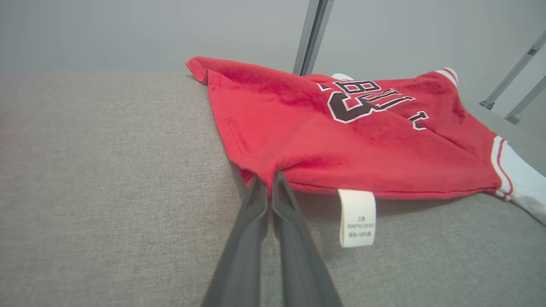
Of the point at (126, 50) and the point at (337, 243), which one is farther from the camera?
the point at (126, 50)

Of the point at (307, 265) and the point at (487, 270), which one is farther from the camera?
the point at (487, 270)

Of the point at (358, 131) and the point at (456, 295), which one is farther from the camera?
the point at (358, 131)

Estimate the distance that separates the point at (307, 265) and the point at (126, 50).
64.2 cm

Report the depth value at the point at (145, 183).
14.9 cm

